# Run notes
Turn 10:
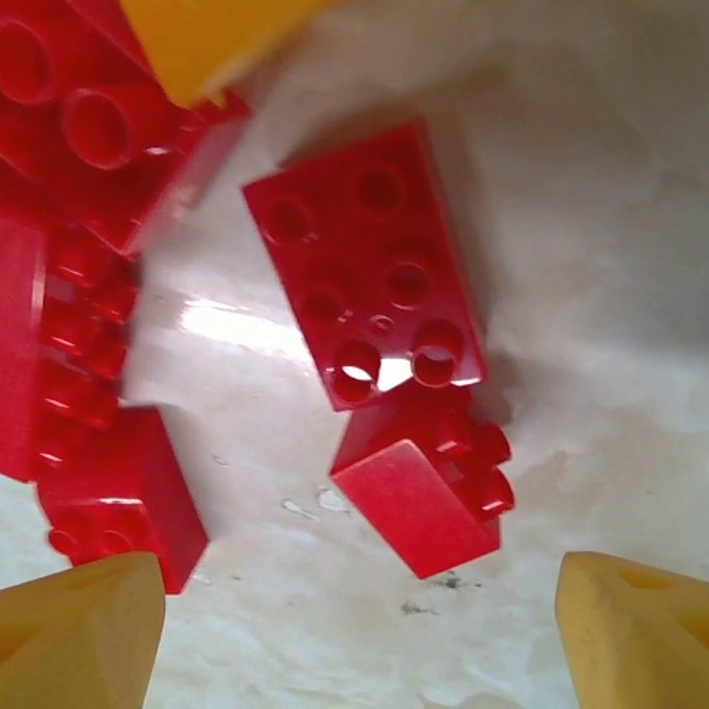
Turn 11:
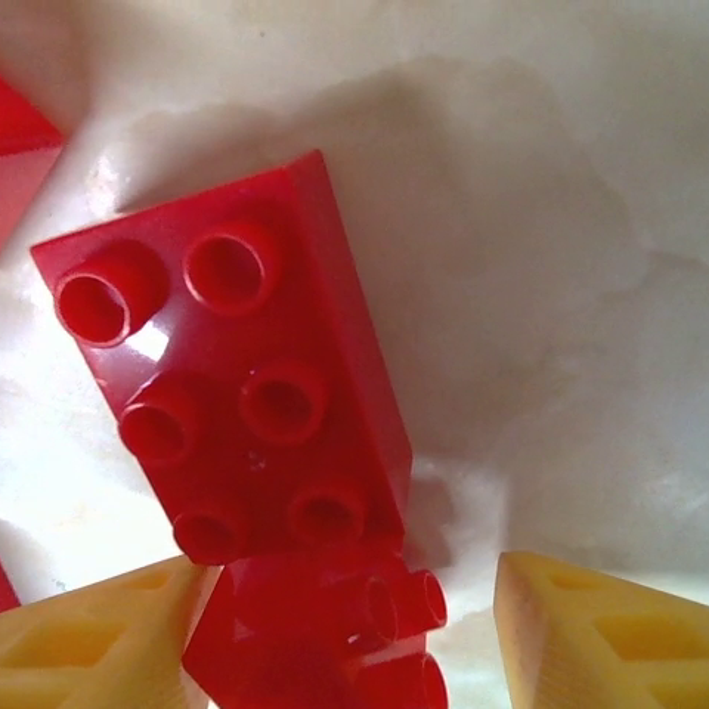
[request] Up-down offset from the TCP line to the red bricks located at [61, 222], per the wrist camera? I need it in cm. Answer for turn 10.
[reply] Up 5.0 centimeters
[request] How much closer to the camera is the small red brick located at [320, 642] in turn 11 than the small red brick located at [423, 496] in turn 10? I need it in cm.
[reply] 3.4 centimeters
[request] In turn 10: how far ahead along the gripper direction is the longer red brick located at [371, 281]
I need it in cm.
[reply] 2.9 centimeters
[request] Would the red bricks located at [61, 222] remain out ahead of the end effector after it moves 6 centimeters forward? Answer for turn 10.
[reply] No
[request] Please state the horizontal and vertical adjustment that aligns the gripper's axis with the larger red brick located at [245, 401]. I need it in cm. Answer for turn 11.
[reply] Left 1.3 centimeters, up 4.0 centimeters
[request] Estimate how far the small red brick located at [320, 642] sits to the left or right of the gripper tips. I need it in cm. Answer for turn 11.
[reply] Left 0.5 centimeters
